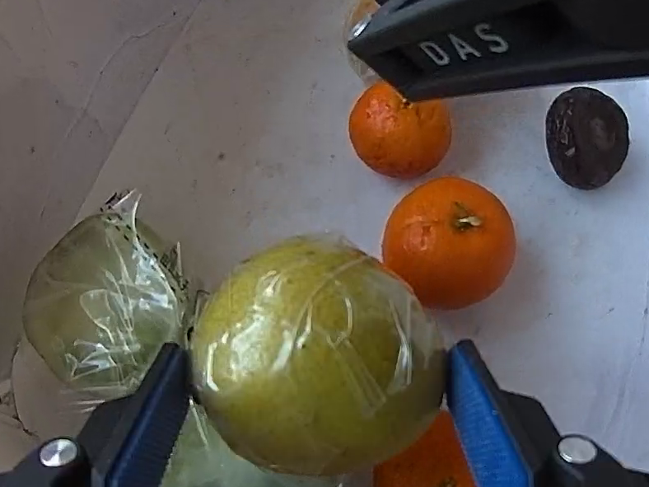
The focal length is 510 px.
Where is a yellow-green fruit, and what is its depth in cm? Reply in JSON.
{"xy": [319, 362], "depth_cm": 9.8}
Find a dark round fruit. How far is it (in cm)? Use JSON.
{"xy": [585, 124], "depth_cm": 17.3}
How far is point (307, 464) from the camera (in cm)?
10.2
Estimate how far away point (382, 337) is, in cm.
10.2
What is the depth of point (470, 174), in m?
0.20
